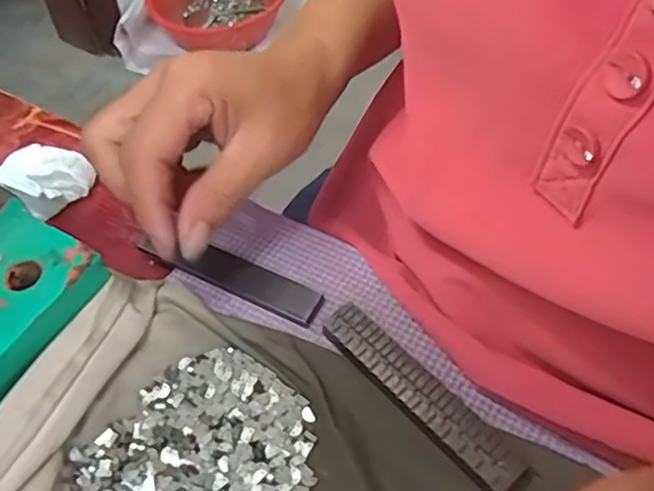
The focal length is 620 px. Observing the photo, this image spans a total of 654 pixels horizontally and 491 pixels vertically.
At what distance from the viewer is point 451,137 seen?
24.1cm

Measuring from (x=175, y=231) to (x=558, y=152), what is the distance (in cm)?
14.7

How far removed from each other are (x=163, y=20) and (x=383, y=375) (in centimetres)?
167.3

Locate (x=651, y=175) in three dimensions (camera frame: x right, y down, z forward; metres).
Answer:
(0.087, -0.019, 0.169)

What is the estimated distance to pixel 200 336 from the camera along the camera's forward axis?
0.28 metres

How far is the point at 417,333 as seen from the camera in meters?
0.29

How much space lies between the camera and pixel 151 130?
0.800ft

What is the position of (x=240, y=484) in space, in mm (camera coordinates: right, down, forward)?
(-34, 92, 241)

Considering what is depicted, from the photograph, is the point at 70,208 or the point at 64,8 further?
the point at 64,8

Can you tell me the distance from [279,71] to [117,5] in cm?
150.8

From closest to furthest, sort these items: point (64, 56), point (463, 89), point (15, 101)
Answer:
point (463, 89), point (15, 101), point (64, 56)

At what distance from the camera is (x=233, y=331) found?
28.2 centimetres

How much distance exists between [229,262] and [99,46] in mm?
1578

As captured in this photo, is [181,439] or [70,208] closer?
[181,439]

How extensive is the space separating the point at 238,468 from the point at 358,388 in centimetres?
6.0

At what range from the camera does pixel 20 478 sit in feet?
0.74

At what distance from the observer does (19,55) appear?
176.2cm

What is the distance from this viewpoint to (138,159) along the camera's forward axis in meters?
0.24

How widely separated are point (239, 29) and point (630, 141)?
5.360 feet

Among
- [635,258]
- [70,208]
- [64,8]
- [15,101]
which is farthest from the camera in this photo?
[64,8]

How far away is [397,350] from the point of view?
271 mm

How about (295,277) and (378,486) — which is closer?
(378,486)

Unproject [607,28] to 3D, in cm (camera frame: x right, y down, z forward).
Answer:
(7.6, -5.9, 16.7)
